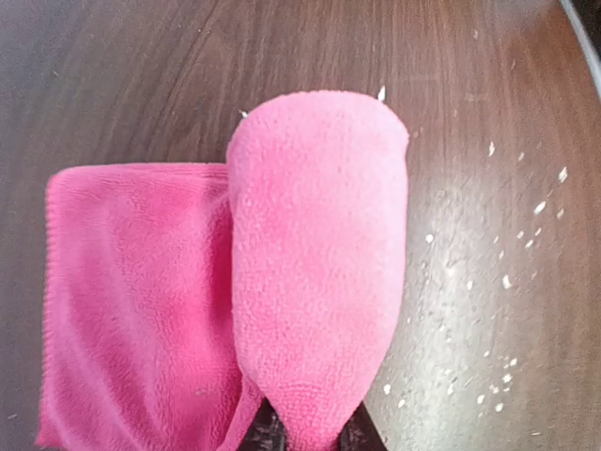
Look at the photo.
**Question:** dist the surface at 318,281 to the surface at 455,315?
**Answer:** roughly 8.2 centimeters

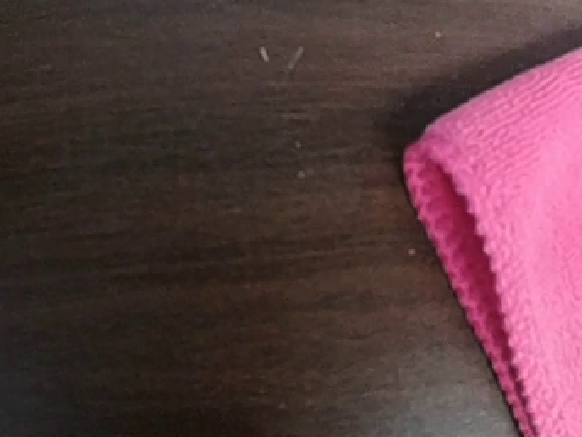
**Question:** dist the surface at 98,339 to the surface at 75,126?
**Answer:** roughly 4.1 centimeters

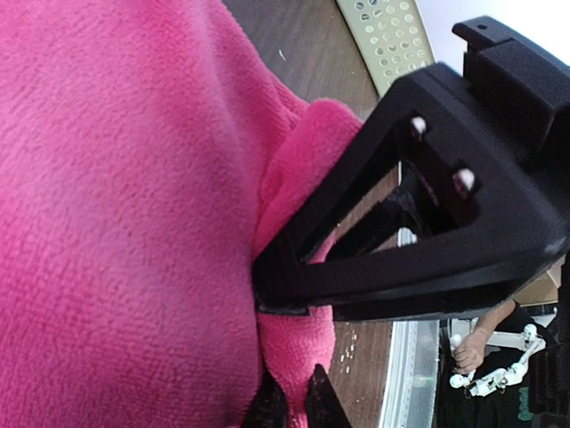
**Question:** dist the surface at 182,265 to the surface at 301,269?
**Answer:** roughly 3.3 centimeters

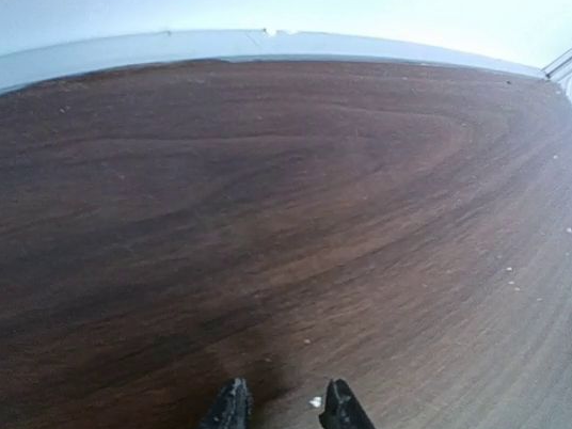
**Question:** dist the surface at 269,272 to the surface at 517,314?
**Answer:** roughly 15.0 centimeters

